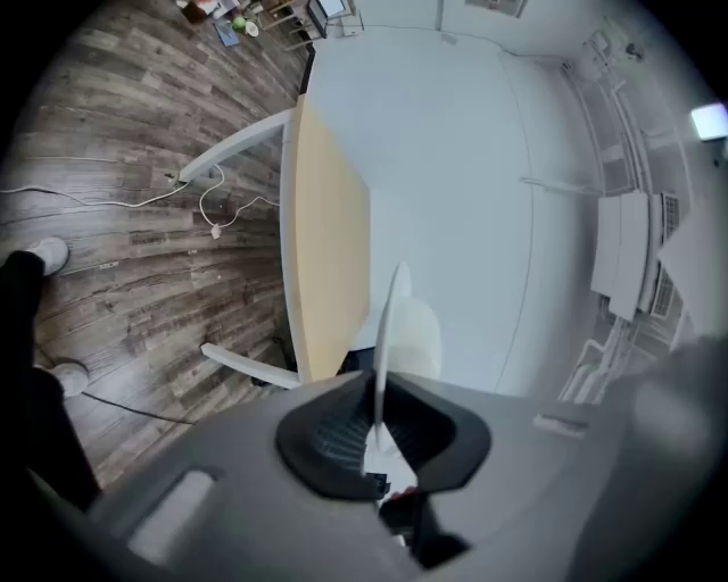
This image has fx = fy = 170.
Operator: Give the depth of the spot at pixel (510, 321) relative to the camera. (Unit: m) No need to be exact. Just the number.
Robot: 1.3
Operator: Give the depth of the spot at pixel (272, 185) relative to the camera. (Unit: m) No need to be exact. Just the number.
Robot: 1.2
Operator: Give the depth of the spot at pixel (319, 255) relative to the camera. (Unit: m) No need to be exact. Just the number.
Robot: 0.6
